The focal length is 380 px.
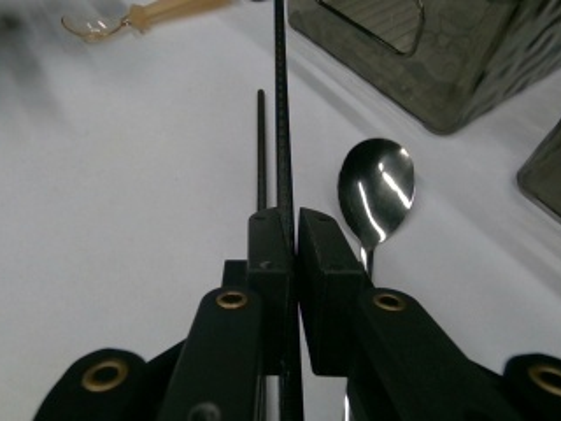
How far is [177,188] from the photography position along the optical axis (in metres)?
0.203

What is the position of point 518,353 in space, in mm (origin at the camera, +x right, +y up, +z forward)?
(92, -56, 155)

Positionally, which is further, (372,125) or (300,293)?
(372,125)

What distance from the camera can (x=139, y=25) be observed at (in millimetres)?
282

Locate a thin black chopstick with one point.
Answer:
(284, 132)

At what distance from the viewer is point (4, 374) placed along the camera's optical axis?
0.152 metres

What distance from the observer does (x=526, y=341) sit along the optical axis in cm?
15.5

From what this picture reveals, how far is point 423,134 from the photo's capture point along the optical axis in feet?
0.708

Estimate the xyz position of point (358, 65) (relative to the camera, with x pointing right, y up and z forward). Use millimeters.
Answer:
(47, 89, 238)

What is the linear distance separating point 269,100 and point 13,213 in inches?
6.36

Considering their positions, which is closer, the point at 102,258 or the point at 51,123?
the point at 102,258

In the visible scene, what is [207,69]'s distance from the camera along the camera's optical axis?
25.8 cm

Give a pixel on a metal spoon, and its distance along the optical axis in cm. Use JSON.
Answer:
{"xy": [376, 185], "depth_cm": 18.2}

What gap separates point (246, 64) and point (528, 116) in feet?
0.562

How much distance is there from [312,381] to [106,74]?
241 mm

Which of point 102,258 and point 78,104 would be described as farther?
point 78,104

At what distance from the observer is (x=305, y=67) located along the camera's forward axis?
252mm

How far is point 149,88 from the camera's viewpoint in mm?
250

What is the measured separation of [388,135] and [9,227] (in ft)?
0.698
